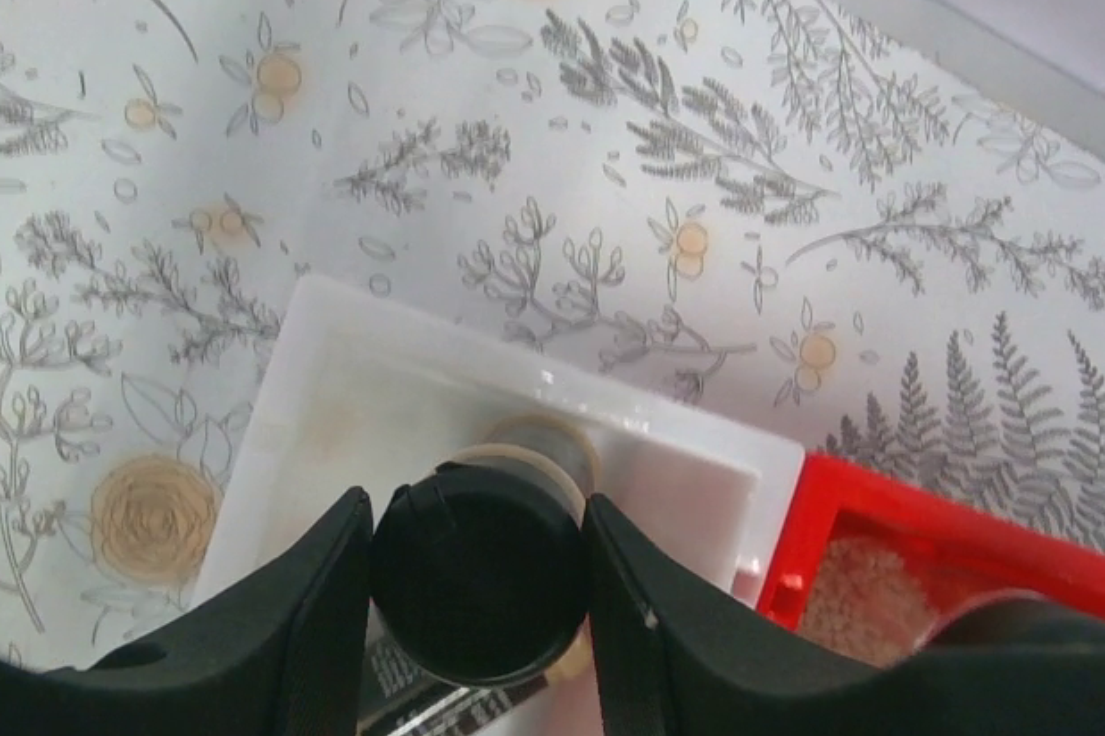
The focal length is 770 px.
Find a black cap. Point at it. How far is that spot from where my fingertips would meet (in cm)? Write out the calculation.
Where the fingertips would meet: pixel (483, 503), depth ≈ 14.9 cm
Black cap: pixel (477, 549), depth ≈ 12.2 cm
Ahead = object depth - fingertip depth = 12.2 - 14.9 = -2.7 cm
Right of the fingertips ≈ -0.1 cm
Down from the fingertips ≈ 0.4 cm
Straight-line distance = √(ahead² + right² + down²) = √((-2.7)² + (-0.1)² + 0.4²) = 2.7 cm
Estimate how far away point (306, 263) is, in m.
0.234
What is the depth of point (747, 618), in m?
0.088
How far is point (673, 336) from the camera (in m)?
0.252
